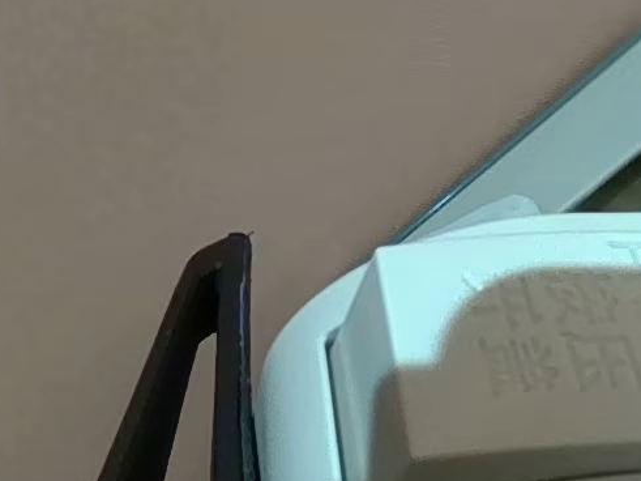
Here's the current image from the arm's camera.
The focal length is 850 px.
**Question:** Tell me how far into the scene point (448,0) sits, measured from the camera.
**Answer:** Approx. 0.336 metres

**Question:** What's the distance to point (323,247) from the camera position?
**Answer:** Approx. 0.369 metres

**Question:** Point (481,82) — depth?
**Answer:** Approx. 0.365 metres

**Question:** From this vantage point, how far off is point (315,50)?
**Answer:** Approx. 0.320 metres

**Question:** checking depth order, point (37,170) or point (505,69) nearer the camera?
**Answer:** Point (37,170)

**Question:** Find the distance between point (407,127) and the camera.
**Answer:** Approx. 0.359 metres

